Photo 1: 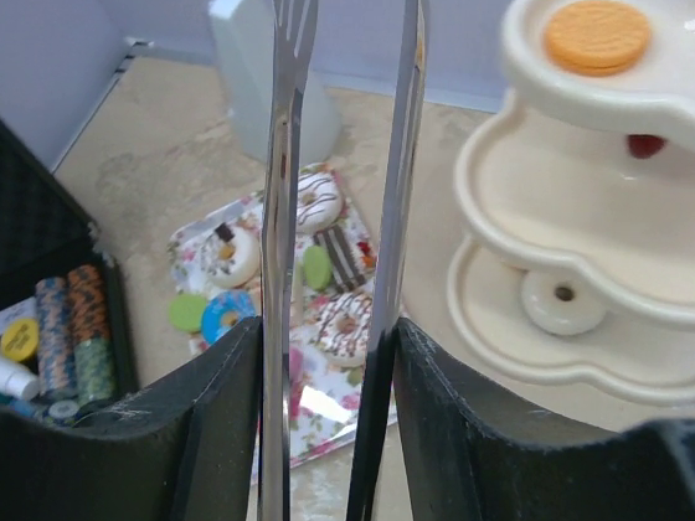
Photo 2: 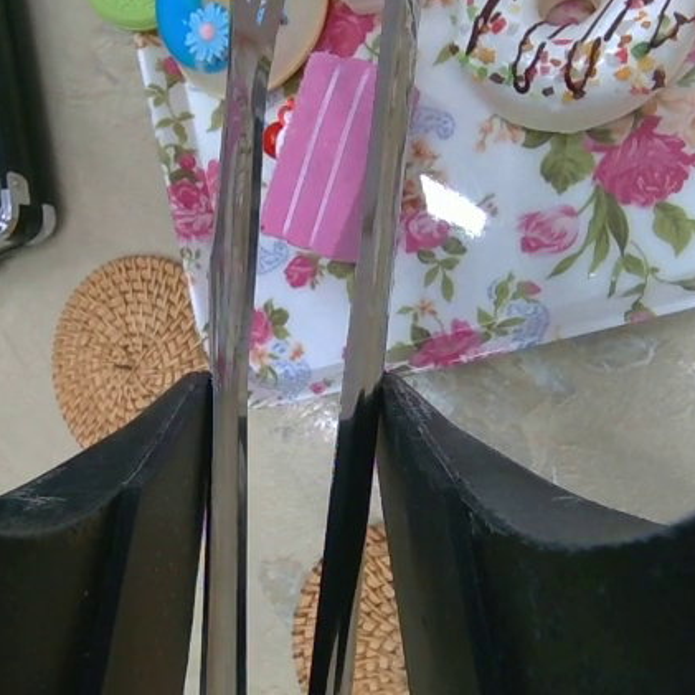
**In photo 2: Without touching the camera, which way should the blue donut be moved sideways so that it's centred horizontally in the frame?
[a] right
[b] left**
[a] right

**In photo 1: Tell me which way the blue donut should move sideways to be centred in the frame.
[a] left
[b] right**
[b] right

